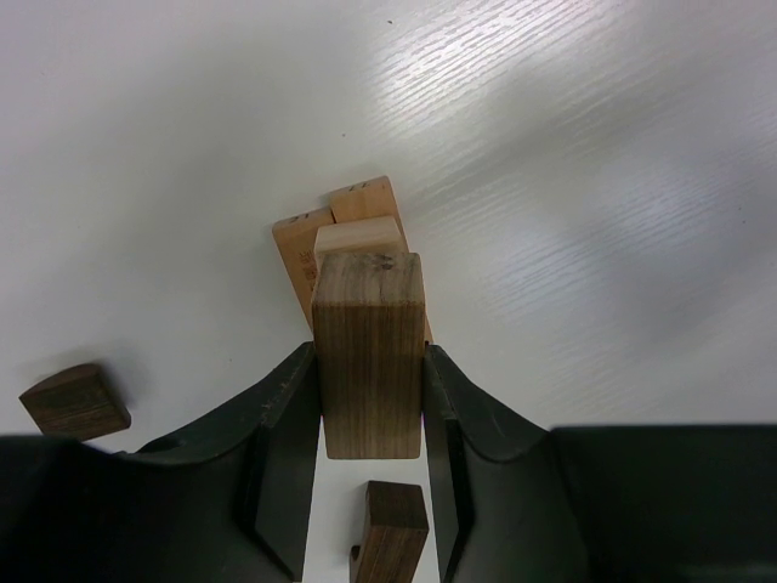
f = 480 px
Operator: To reach the dark brown rectangular wooden block at (368, 296), does the dark brown wood block at (74, 403) need to go left or right, judging by the image?
Robot: right
Operator: If the dark brown wood block at (74, 403) were pushed to the dark brown rectangular wooden block at (368, 296), would it move closer to the viewer or farther from the viewer?
Robot: closer
Operator: With respect to the picture, does the dark brown wood block at (74, 403) head down or up to reach the dark brown rectangular wooden block at (368, 296)?
Robot: up
Operator: Does the dark brown rectangular wooden block at (368, 296) measure wider than 70 mm?
Robot: No
